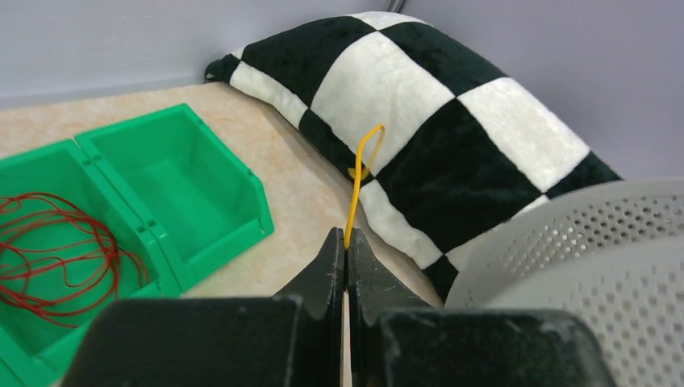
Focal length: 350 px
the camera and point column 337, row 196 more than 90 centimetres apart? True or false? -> False
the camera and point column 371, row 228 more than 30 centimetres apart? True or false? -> True
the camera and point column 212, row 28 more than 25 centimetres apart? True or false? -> True
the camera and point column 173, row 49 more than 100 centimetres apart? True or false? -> False
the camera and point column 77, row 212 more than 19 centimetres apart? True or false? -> True
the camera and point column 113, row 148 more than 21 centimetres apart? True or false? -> True
